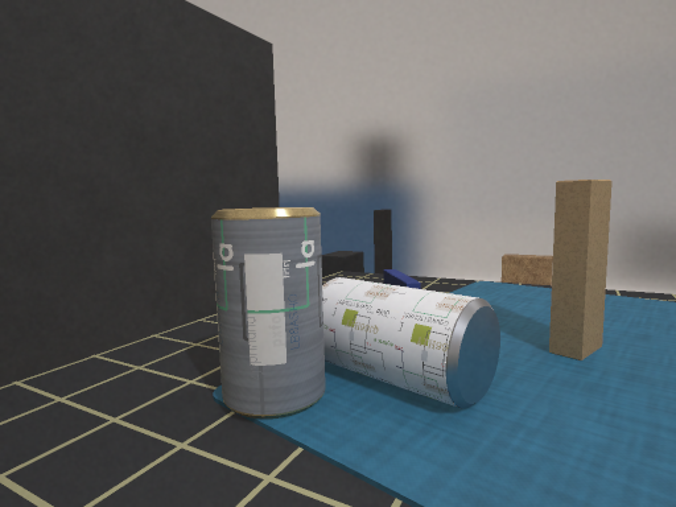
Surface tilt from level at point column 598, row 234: 90 degrees
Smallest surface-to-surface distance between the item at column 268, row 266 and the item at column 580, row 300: 187 millimeters
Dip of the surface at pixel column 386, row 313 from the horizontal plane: 49 degrees
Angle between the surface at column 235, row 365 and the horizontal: 90 degrees
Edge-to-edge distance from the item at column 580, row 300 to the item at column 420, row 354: 86 millimeters
